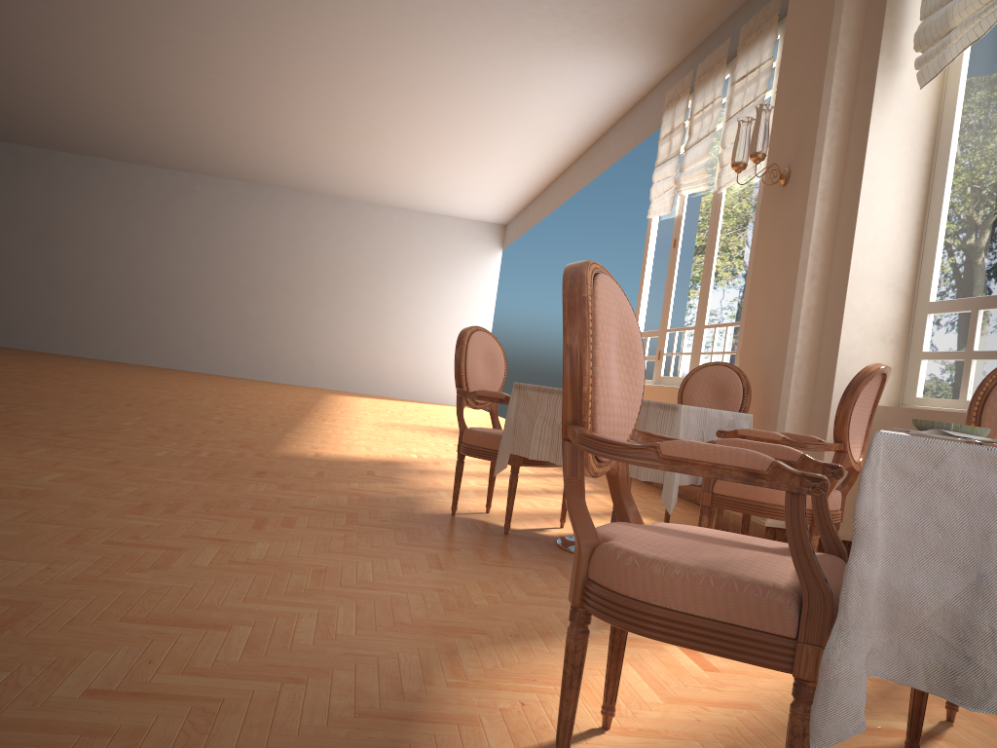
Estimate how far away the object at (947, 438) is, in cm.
133.5
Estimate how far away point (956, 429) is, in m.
1.43
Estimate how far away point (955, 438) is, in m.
1.31
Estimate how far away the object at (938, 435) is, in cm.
135.3
